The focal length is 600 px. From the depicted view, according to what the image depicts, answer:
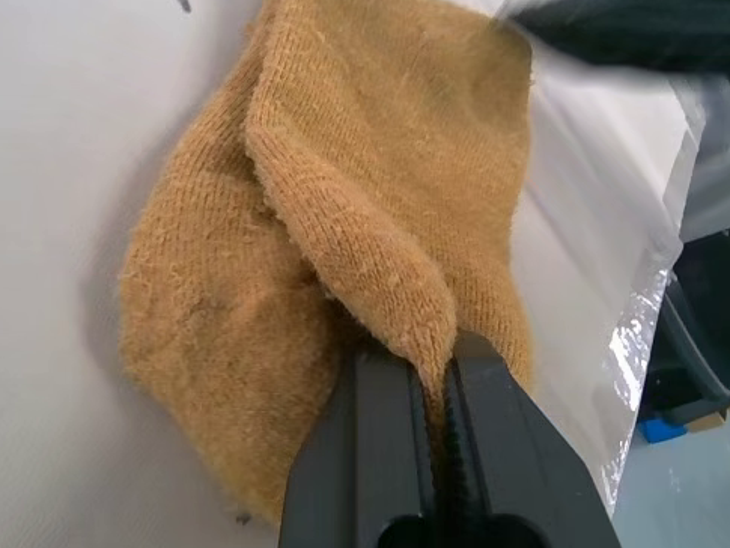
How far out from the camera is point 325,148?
0.395 ft

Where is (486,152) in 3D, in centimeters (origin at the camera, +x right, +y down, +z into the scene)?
(3.4, -3.3, 16.6)

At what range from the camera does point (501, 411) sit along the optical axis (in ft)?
0.228

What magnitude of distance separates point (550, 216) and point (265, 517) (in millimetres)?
169

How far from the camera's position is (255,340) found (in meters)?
0.093

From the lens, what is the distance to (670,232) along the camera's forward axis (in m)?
0.314

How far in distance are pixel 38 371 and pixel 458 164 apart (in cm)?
10.9

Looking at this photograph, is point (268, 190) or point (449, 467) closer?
point (449, 467)

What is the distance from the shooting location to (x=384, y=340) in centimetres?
8.0

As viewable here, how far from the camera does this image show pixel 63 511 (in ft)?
0.258

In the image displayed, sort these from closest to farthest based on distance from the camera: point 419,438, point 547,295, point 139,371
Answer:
point 419,438 → point 139,371 → point 547,295

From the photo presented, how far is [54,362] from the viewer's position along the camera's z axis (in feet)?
0.282

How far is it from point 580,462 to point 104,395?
6.7 centimetres

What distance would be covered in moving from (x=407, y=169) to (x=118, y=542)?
0.317 feet

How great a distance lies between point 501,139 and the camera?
6.83 inches

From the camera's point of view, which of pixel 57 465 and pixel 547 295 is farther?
pixel 547 295

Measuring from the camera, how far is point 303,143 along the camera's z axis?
112 millimetres

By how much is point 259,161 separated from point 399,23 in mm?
76

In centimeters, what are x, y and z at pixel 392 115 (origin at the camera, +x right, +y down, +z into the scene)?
(0.6, -3.8, 14.6)

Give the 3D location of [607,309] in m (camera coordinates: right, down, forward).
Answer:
(0.091, 0.013, 0.223)

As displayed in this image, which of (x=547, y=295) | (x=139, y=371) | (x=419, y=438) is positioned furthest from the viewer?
(x=547, y=295)

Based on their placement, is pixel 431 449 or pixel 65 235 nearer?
pixel 431 449

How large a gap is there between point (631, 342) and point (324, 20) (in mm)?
162
